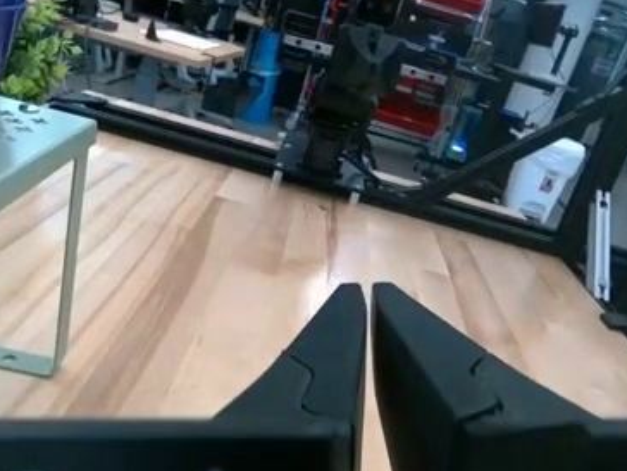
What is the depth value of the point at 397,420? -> 0.084 m.
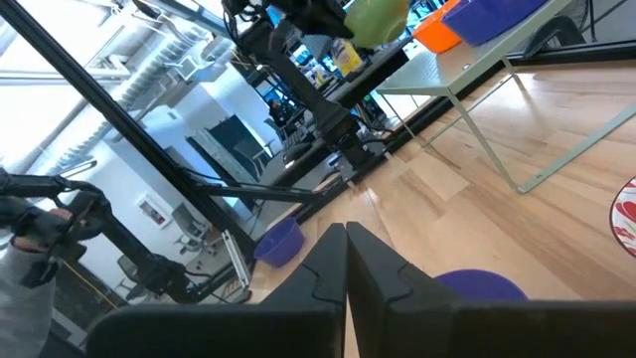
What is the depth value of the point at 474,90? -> 0.697 m.
